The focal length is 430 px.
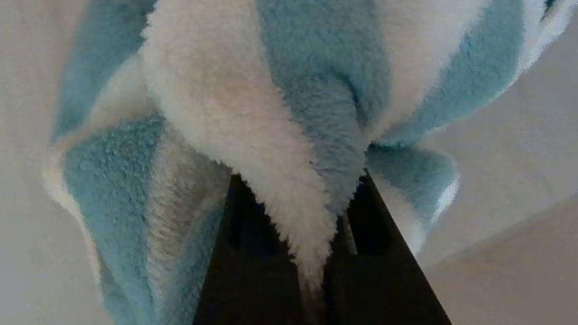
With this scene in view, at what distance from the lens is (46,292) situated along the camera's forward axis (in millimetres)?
170

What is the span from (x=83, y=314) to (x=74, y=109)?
0.276 feet

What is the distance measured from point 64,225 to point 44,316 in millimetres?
36

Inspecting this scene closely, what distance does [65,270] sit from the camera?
17.2 cm

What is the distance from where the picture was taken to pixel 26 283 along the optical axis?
0.169 metres

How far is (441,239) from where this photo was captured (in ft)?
0.602

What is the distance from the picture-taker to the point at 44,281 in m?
0.170

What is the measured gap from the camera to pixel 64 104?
0.182 meters

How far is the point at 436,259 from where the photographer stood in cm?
18.2

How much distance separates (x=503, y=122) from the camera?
195 mm

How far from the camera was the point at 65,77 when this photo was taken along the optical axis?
0.610 ft

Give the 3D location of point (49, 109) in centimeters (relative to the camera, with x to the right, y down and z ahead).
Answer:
(-10.7, -2.4, 18.4)

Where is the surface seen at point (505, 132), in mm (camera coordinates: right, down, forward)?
(95, -14, 194)

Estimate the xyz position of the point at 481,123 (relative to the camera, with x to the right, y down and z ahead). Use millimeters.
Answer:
(84, -17, 193)
